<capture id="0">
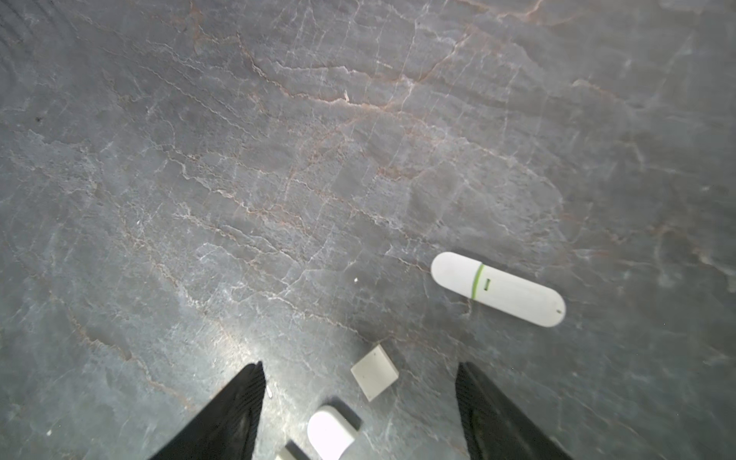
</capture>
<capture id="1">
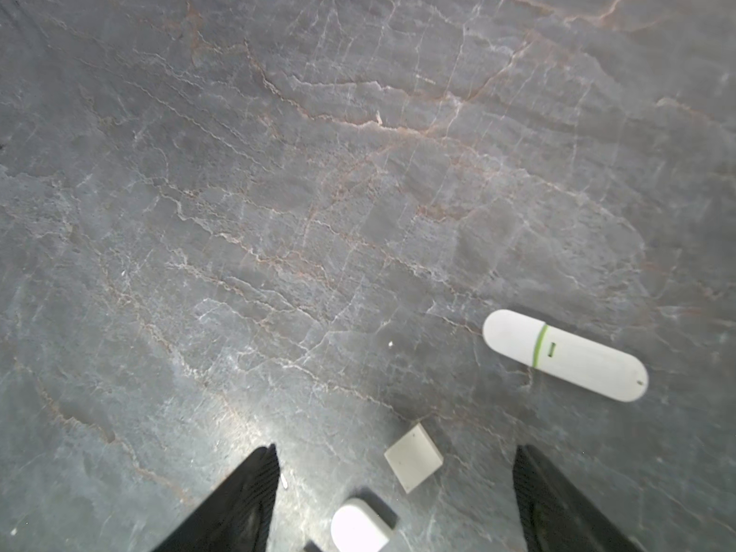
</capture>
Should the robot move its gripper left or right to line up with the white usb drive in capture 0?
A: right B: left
A: right
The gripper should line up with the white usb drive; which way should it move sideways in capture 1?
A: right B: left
A: right
